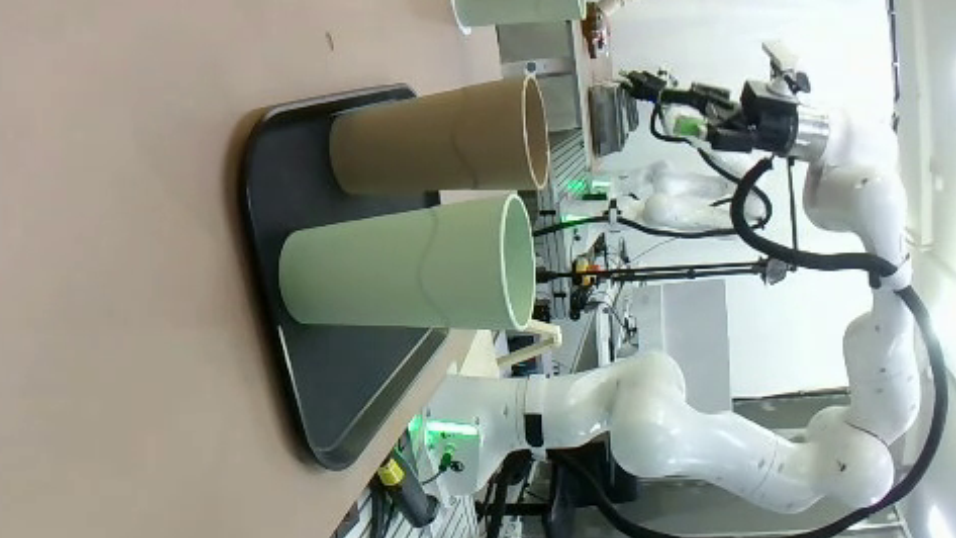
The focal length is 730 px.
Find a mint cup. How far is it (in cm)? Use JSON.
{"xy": [453, 263], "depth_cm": 41.6}
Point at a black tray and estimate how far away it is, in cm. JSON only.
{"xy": [346, 375], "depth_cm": 59.7}
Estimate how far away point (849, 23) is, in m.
2.84
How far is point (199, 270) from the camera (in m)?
0.39
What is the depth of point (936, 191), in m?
3.25
